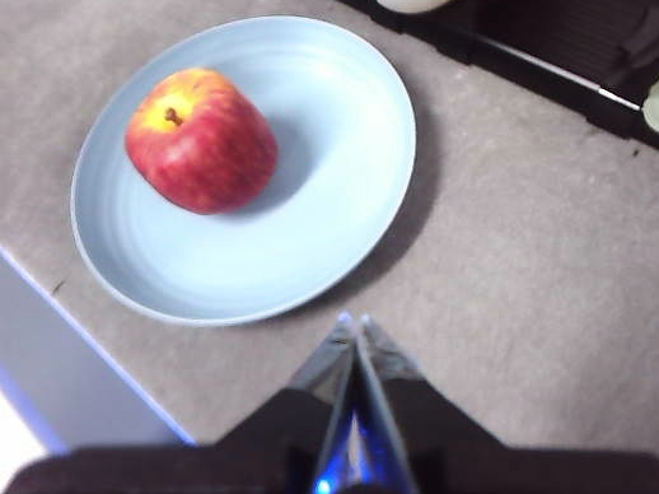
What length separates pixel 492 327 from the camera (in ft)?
0.90

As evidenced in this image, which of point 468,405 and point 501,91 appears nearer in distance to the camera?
point 468,405

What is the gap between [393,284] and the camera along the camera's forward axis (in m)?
0.30

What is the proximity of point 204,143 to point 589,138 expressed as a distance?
20.3cm

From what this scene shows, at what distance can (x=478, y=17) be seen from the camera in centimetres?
31.7

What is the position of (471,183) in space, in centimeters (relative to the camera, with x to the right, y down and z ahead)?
(7.7, -3.4, 30.9)

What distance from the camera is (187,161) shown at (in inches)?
11.02

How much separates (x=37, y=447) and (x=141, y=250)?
11.1 centimetres

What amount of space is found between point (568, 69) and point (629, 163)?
0.06 m

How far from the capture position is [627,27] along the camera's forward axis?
0.32m

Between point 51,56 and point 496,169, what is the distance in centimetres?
33.1

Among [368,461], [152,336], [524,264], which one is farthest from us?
[152,336]

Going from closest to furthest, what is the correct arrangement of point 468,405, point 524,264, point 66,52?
point 468,405
point 524,264
point 66,52

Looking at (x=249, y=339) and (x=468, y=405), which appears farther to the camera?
(x=249, y=339)

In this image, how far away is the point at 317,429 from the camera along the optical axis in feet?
0.25

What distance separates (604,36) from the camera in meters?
0.32

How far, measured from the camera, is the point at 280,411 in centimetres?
8.0

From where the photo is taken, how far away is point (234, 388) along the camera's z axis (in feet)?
0.96

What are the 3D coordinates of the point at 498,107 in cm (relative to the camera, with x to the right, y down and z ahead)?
(9.7, -8.0, 32.4)

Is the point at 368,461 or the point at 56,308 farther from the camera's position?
the point at 56,308

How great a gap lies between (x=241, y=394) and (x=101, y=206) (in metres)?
0.14

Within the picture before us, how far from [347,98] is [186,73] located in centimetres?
9.6

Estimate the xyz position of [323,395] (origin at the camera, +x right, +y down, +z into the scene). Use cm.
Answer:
(-0.1, 2.2, 8.5)
